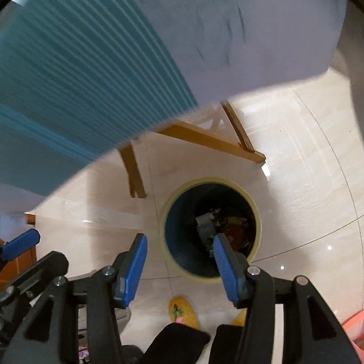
Looking at the round bin at pixel column 209, row 228 and the spot at column 144, row 164, what sits nearer the lens is the round bin at pixel column 209, row 228.
Relative to the camera, the tiled floor at pixel column 305, row 174 sits at a depth of 0.493 m.
The camera is separated from the spot at column 279, row 113 by 0.584 m.
The spot at column 176, row 232 has a depth from the camera of 0.438 m.
Of the pair the spot at column 276, row 267 and the spot at column 96, row 292, the one farther out is the spot at column 276, row 267.
Relative to the camera, the spot at column 253, row 87 sits at a depth of 0.097 m.
The 3D distance between the spot at column 279, row 113 and the tiled floor at pixel column 305, row 174 comes to 0.272 m.
Relative to the camera, the spot at column 279, row 289 sits at a depth of 0.063 m.
